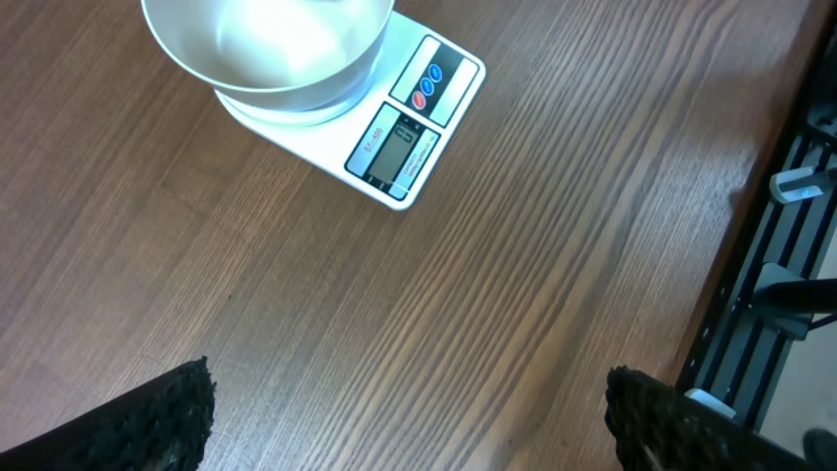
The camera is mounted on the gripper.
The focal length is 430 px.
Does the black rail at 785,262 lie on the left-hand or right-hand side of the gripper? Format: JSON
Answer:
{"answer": "right"}
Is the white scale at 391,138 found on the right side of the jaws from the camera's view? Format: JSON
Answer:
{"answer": false}
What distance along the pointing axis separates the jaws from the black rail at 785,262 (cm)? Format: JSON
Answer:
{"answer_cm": 23.4}
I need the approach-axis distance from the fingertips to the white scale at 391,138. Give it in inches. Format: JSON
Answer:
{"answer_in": 10.9}
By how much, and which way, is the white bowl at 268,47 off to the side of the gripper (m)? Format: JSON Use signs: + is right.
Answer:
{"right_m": -0.120}
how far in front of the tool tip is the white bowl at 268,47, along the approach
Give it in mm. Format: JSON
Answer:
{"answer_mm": 297}
